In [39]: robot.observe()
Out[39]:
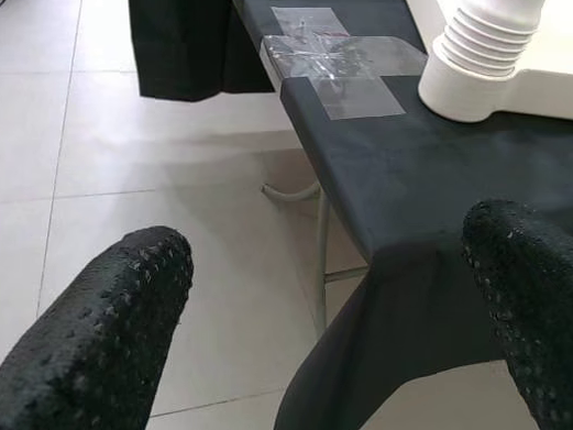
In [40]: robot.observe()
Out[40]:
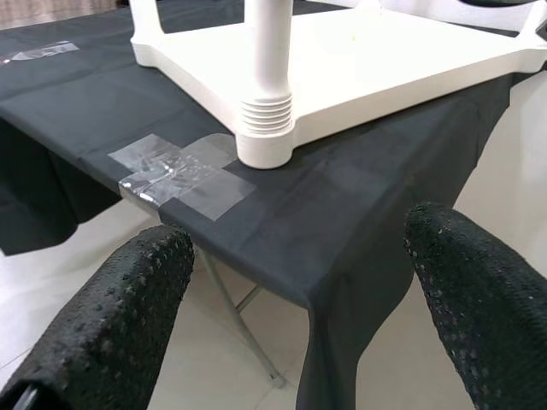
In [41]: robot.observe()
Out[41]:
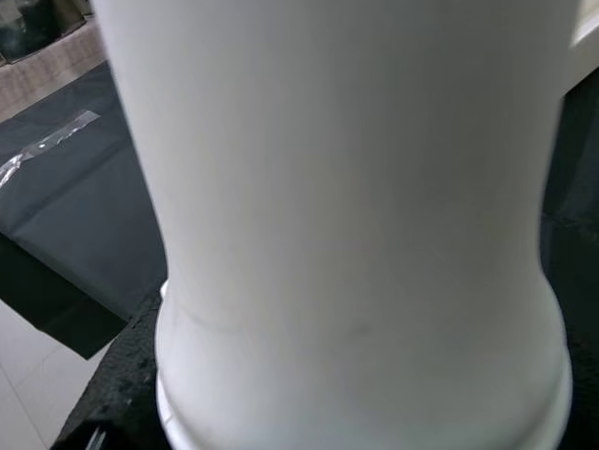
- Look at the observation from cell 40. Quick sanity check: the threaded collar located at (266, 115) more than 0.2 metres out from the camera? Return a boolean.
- True
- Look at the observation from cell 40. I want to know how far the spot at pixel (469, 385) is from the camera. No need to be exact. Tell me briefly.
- Close to 0.07 metres.
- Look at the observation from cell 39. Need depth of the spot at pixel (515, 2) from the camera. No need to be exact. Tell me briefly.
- The spot at pixel (515, 2) sits about 0.24 metres away.
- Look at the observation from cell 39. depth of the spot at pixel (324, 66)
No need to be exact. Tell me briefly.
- The depth is 0.30 metres.
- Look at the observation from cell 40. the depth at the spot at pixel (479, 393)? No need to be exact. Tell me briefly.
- About 0.07 metres from the camera.
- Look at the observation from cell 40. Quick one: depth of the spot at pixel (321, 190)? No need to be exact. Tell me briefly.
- The spot at pixel (321, 190) sits about 0.29 metres away.
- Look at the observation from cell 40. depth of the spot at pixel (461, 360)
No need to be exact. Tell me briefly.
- Depth: 0.08 metres.
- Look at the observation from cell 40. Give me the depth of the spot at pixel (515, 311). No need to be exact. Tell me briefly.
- I'd estimate 0.06 metres.
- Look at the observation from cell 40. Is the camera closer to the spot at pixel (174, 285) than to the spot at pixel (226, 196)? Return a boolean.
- True
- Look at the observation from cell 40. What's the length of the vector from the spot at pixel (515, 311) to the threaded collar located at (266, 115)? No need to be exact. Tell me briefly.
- 0.24 metres or so.
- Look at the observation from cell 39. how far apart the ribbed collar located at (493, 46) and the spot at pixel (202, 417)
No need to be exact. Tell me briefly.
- About 0.74 metres apart.
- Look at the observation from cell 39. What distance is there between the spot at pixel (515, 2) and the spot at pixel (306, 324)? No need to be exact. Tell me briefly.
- About 0.75 metres apart.
